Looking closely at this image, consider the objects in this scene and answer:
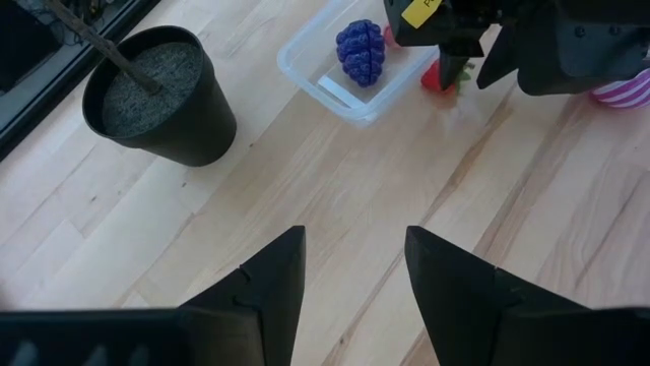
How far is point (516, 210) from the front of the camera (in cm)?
26.9

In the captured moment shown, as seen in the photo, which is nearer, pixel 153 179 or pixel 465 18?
pixel 465 18

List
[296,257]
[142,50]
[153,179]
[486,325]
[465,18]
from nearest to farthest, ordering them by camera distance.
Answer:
[486,325]
[296,257]
[465,18]
[142,50]
[153,179]

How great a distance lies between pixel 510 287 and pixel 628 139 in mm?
301

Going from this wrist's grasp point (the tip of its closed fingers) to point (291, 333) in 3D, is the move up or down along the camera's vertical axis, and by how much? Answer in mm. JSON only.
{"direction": "down", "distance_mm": 19}

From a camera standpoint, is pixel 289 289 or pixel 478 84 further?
pixel 478 84

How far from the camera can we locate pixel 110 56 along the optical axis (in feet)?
0.818

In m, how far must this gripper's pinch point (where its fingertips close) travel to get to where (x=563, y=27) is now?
0.170

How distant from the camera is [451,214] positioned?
0.280m

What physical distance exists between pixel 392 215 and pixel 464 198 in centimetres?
6.3

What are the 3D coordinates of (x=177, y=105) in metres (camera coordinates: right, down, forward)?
(-0.129, -0.069, 0.281)

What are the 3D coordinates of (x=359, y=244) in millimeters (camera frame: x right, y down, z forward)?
(27, 51, 288)

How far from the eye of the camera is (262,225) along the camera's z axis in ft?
1.031

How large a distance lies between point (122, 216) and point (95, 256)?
1.89 inches

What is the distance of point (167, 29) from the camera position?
0.993ft

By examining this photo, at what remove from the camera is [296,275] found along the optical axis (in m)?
0.087

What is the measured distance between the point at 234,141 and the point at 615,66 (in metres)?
0.314

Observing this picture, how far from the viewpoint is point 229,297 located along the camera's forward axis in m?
0.061

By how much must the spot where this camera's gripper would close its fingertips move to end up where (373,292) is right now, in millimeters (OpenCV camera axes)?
(27, 69, 161)

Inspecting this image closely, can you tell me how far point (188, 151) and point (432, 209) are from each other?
0.232 metres

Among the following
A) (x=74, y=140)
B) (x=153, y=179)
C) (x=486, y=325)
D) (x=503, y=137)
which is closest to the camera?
(x=486, y=325)

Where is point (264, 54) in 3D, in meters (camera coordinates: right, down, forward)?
(-0.076, -0.158, 0.393)

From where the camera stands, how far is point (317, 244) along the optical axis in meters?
0.296

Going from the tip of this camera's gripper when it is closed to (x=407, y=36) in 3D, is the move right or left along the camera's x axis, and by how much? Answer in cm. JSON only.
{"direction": "right", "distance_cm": 3.9}

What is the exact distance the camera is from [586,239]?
9.87 inches

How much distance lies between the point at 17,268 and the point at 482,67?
52.2 cm

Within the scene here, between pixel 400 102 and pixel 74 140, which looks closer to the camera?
pixel 400 102
